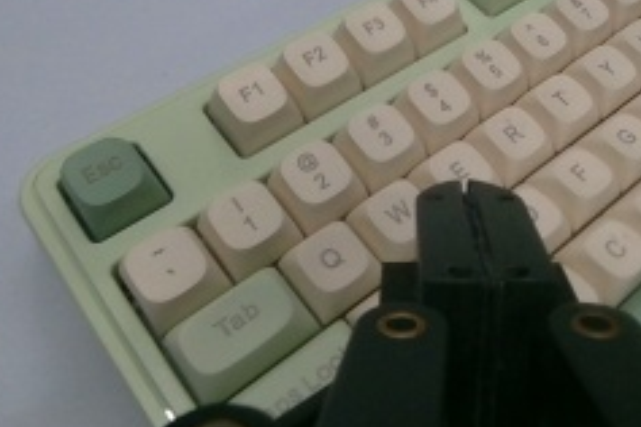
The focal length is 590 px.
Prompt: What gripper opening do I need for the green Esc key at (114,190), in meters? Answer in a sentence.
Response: The green Esc key at (114,190) is approximately 0.019 meters in width.

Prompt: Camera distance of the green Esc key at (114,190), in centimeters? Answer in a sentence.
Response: Seen from the camera, the green Esc key at (114,190) lies at a depth of 12.7 centimeters.

